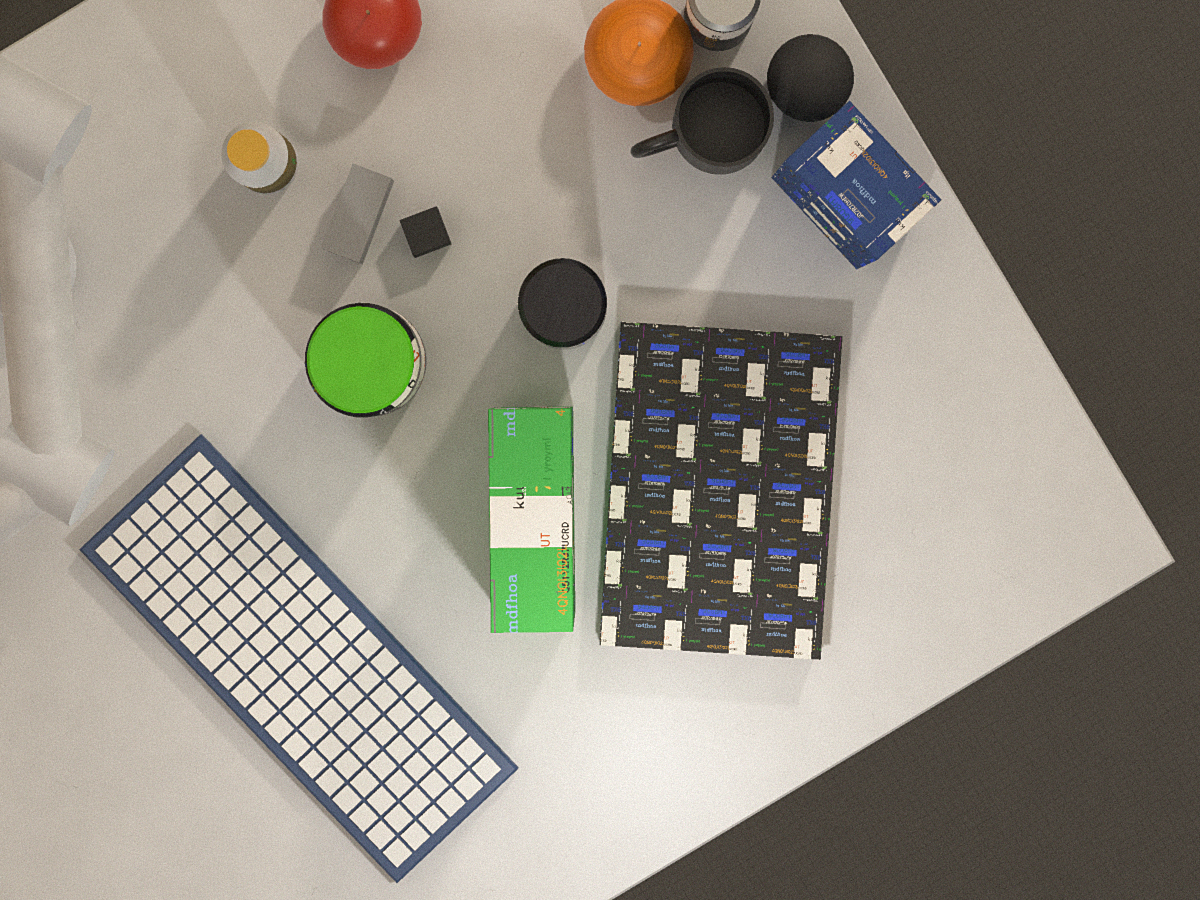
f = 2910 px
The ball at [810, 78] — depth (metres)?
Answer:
2.20
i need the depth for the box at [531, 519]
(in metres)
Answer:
2.08
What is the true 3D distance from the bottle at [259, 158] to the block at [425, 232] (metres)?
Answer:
0.16
